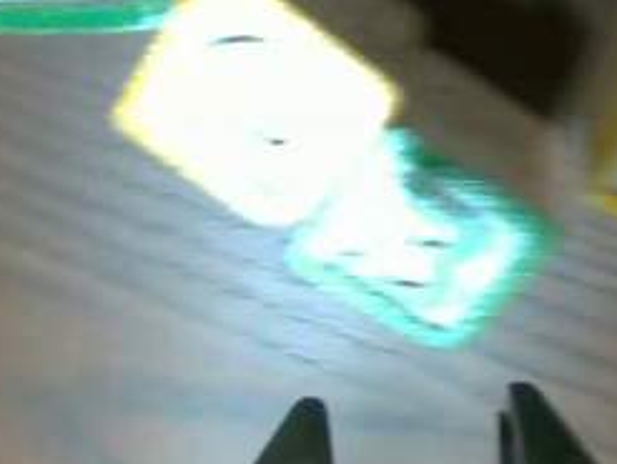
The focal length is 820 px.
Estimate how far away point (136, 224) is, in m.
0.163
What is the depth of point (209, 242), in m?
0.162
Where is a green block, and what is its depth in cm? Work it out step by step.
Pixel: (422, 242)
Edges: (336, 192), (507, 297)
Span in pixels = √((507 - 336)² + (297 - 192)²) = 201 px
True span ≈ 2.9 cm
Depth = focal length × true span / span in pixels = 820 × 2.9 / 201 = 11.8 cm
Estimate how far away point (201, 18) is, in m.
0.105
